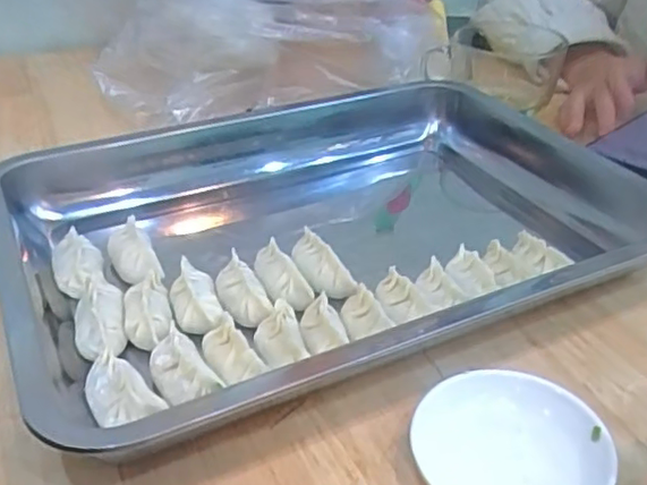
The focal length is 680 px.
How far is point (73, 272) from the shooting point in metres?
0.408

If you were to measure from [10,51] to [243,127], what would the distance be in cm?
34.6

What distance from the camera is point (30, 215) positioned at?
471 mm

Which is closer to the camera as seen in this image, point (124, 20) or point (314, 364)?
point (314, 364)

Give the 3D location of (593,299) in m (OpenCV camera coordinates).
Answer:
(0.167, 0.035, 0.411)

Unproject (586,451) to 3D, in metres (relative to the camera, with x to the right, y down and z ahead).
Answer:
(0.117, 0.093, 0.297)

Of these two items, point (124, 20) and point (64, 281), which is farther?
point (124, 20)

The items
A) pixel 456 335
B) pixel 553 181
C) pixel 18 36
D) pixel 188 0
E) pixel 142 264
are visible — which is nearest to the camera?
pixel 456 335

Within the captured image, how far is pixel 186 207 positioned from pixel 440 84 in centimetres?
24.7

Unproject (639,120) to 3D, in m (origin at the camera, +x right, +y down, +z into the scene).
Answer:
(0.290, -0.112, 0.608)

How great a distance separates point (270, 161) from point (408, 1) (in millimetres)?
220

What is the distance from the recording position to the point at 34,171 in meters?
0.468

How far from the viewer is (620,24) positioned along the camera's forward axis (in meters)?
0.766

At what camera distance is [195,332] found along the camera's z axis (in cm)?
37.8

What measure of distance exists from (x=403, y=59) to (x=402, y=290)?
30.2 cm

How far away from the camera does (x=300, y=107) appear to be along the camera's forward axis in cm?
55.6

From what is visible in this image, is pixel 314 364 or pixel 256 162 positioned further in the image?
pixel 256 162

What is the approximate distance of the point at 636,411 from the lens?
333mm

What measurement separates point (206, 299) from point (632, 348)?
9.55 inches

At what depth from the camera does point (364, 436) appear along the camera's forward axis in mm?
323

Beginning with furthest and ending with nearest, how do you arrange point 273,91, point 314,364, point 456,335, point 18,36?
1. point 18,36
2. point 273,91
3. point 456,335
4. point 314,364

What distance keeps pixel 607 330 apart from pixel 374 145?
253mm

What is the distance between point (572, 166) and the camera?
0.482 metres
